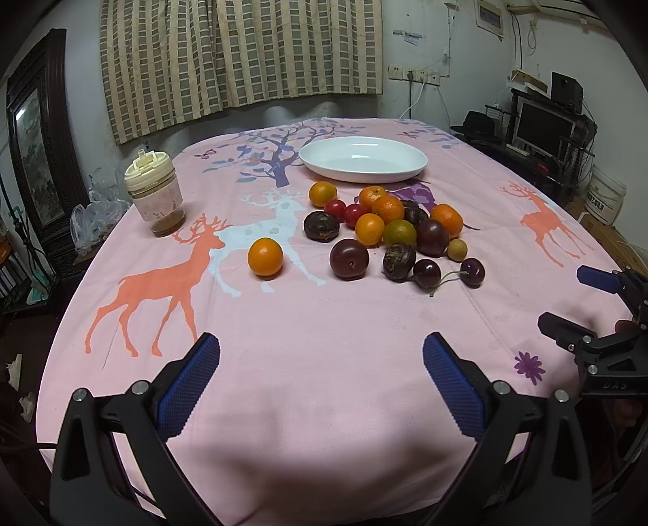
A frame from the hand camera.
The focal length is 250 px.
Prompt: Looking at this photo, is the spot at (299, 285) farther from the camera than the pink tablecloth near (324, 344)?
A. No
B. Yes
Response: B. Yes

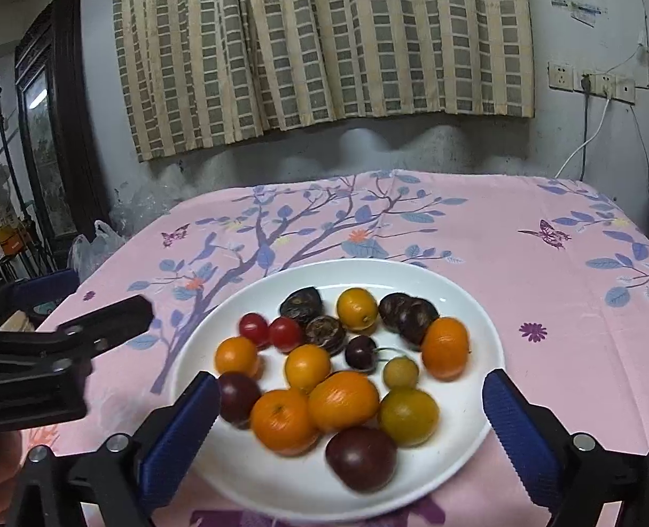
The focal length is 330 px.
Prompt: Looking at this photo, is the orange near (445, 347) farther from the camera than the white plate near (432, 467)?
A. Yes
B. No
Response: A. Yes

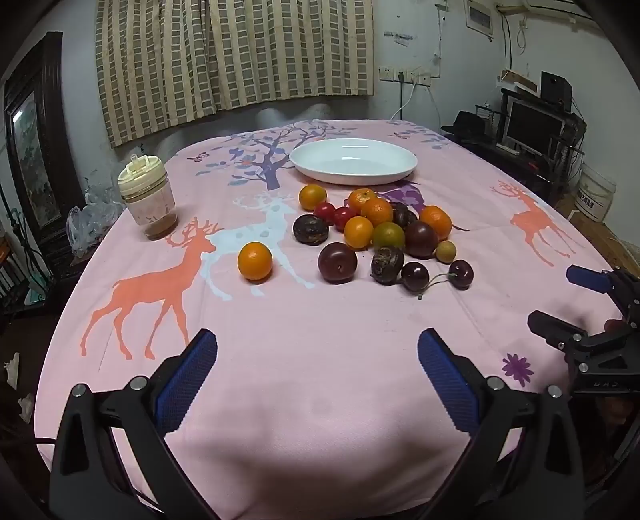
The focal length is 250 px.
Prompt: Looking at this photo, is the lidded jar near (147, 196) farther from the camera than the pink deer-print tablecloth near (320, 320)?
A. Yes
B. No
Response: A. Yes

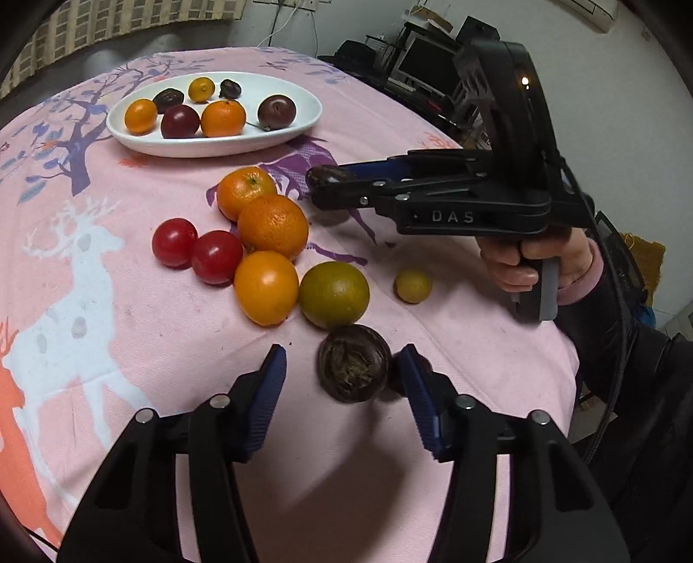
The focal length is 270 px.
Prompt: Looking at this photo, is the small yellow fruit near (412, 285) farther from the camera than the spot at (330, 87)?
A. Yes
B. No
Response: B. No

